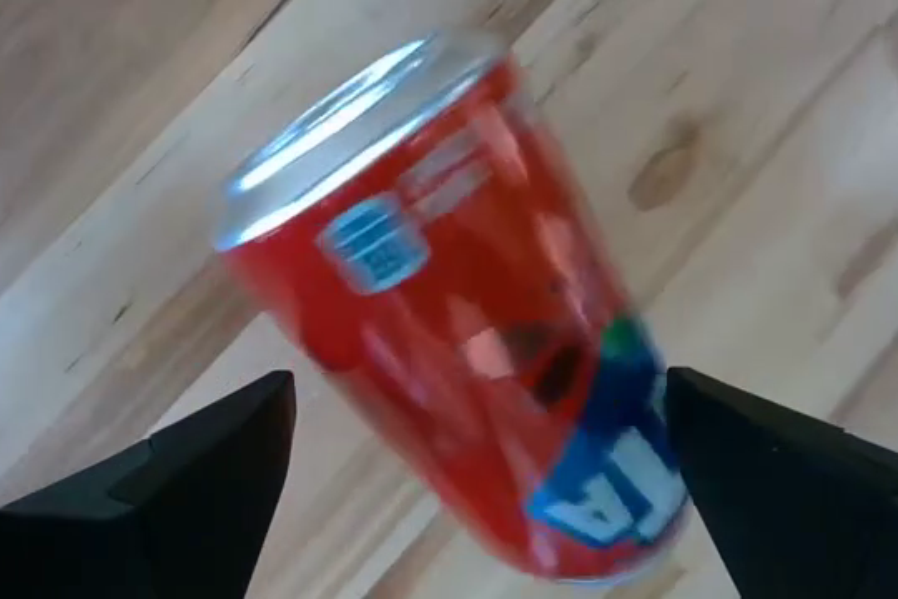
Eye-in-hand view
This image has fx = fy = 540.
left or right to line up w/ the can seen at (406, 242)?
Left.
